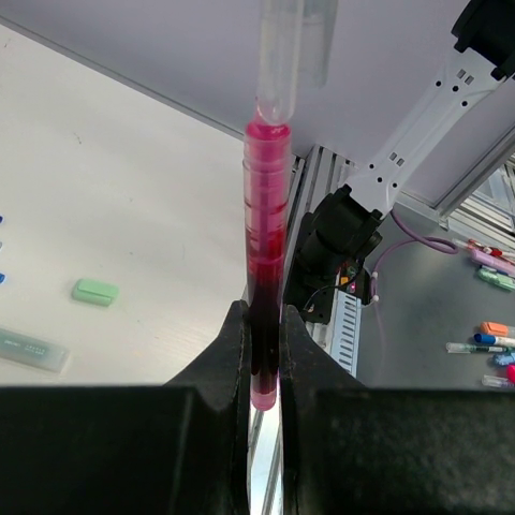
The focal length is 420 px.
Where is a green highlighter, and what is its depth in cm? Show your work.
Pixel: (12, 346)
Edges: (5, 358), (13, 332)
Size in pixels = sqrt((13 - 5)**2 + (358 - 332)**2) = 27 px
Real size ~ 2.5 cm
Depth = focal length * real size / size in pixels = 420 * 2.5 / 27 = 38.9 cm
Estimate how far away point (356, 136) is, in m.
0.804
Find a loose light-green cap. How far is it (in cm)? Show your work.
Pixel: (96, 291)
Edges: (73, 288), (116, 296)
Size in pixels = sqrt((116 - 73)**2 + (296 - 288)**2) = 44 px
Real size ~ 4.5 cm
Depth = focal length * real size / size in pixels = 420 * 4.5 / 44 = 43.0 cm
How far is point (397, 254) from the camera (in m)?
0.726
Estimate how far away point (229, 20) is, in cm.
69.7
